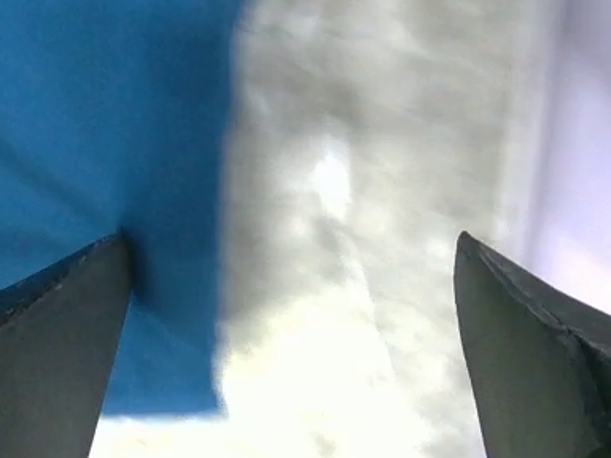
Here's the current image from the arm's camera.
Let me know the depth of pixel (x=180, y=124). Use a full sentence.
Pixel (x=180, y=124) appears at a camera distance of 16.1 cm.
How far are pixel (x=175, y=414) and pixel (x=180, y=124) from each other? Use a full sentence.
Taking depth into account, pixel (x=175, y=414) and pixel (x=180, y=124) are 10.1 cm apart.
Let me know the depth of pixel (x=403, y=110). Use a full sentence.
The z-distance from the camera to pixel (x=403, y=110) is 17.4 cm.
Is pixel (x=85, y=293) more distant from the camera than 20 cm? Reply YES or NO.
NO
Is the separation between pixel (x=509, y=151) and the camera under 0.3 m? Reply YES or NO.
YES
